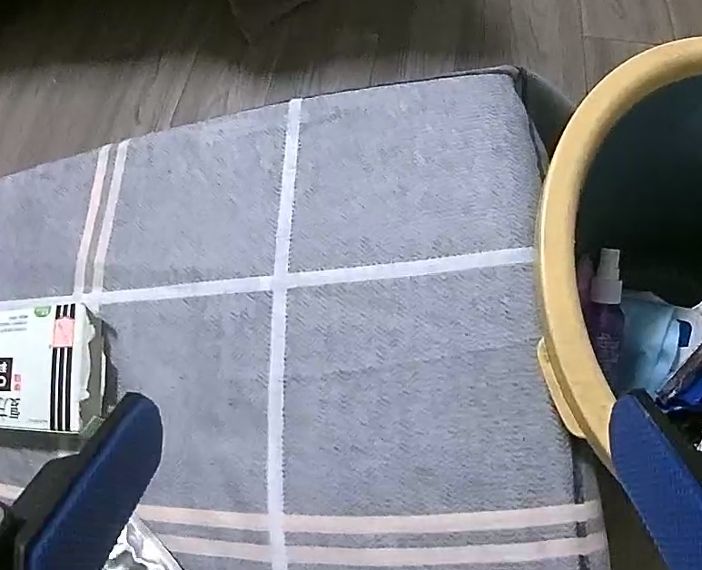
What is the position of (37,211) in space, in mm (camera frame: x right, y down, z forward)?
(-211, -46, 331)

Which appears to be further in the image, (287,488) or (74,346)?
(74,346)

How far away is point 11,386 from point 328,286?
0.633ft

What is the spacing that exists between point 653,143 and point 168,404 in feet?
0.969

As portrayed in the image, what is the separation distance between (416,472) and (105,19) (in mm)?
813

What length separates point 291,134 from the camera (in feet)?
0.991

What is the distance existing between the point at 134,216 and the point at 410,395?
0.623 feet

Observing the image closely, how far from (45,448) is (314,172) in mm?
221

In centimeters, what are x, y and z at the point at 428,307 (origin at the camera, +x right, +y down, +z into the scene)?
(3.5, 1.0, 25.3)

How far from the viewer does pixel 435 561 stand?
21.7 cm

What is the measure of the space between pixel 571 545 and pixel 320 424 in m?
0.124

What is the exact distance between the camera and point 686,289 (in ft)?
1.323

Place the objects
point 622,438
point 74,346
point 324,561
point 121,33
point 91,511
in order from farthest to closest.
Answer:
point 121,33
point 74,346
point 324,561
point 622,438
point 91,511

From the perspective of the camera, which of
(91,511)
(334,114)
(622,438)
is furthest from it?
(334,114)

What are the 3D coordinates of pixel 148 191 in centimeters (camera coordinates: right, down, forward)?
(-12.1, -5.4, 31.4)

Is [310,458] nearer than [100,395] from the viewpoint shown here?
Yes

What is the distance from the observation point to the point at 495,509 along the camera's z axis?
8.56 inches

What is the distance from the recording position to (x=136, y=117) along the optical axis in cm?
64.7

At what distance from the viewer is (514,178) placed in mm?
262

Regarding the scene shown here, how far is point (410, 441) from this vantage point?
237mm

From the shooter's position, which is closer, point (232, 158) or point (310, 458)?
point (310, 458)

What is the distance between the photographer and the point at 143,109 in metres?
0.649

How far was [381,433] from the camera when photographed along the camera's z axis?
0.792 ft
